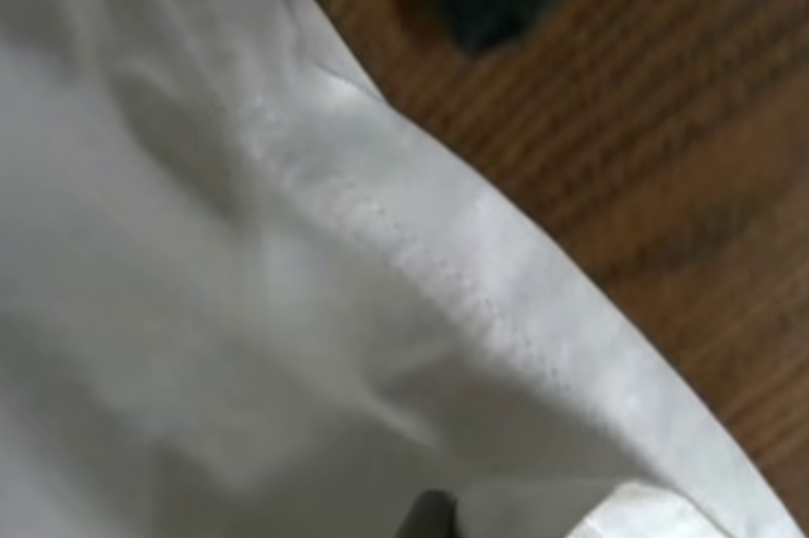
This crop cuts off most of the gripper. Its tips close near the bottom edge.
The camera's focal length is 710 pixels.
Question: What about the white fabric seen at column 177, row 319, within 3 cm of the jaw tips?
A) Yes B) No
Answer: B

